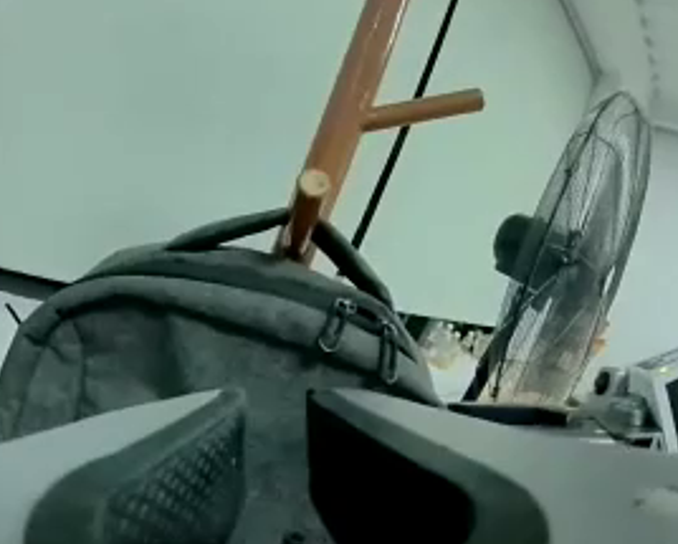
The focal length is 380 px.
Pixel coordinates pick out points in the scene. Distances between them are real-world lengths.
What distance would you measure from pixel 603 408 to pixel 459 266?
5.765ft

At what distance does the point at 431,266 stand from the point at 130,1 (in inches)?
61.52

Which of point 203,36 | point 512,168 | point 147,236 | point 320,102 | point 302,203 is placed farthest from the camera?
point 512,168

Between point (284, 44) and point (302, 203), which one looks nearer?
point (302, 203)

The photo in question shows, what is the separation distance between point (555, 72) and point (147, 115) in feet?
7.397

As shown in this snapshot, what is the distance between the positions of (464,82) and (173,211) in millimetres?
1272

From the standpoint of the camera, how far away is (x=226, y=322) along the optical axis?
184 millimetres

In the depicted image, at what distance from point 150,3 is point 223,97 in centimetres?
29.7

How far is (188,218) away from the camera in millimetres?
949

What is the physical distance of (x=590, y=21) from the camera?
1911mm

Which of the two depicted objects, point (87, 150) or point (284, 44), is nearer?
point (87, 150)

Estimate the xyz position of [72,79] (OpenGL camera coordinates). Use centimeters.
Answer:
(-57.4, 40.8, -62.9)

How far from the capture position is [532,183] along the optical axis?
2.176 m

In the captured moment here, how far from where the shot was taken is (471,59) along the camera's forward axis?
143.4cm

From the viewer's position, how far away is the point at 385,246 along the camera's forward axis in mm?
1515

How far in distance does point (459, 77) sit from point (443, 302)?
3.581ft

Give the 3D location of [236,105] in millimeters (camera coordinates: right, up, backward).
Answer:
(-262, 436, -905)

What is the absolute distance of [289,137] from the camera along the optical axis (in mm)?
1048

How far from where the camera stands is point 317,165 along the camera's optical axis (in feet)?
0.857

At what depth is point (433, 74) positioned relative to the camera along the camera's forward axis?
4.352ft

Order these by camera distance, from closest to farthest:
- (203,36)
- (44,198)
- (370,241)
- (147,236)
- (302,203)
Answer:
(302,203)
(44,198)
(203,36)
(147,236)
(370,241)

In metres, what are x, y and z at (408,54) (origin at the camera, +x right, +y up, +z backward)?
(0.268, 0.754, -1.212)

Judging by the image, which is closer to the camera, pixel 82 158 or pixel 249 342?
pixel 249 342
